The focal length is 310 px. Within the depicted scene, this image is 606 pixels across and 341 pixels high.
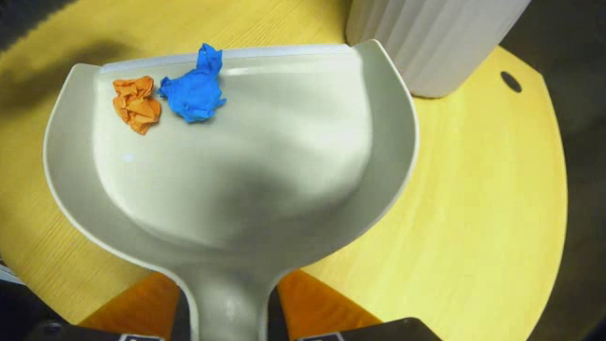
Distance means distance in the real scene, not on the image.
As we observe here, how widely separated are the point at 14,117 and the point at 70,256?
0.736ft

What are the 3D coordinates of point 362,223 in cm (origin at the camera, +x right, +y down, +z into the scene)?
(2.8, 2.8, 13.6)

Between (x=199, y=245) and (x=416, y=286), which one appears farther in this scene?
(x=416, y=286)

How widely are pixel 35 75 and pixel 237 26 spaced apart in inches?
12.08

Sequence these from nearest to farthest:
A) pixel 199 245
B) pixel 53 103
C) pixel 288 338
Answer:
1. pixel 288 338
2. pixel 199 245
3. pixel 53 103

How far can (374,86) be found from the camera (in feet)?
0.580

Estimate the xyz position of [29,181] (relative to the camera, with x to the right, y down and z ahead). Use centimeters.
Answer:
(-27.5, 2.5, 21.1)

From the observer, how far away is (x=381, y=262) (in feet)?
0.833

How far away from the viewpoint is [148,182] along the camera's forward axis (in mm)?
154

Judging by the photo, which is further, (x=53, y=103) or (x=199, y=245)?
(x=53, y=103)

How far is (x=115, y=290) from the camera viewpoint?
195 millimetres

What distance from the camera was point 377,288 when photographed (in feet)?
0.792

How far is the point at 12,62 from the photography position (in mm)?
263

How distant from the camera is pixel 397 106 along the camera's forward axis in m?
0.160

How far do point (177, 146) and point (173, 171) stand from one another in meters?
0.018

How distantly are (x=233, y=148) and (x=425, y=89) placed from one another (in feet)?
0.862

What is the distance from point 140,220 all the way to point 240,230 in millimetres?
56

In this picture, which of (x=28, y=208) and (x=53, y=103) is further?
(x=53, y=103)

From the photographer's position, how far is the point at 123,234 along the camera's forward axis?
126 millimetres

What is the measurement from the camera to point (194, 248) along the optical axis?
0.146 m

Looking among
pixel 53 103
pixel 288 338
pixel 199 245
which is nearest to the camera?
pixel 288 338

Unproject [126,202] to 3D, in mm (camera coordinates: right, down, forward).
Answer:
(-98, 24, 147)

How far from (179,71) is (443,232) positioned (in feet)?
0.949
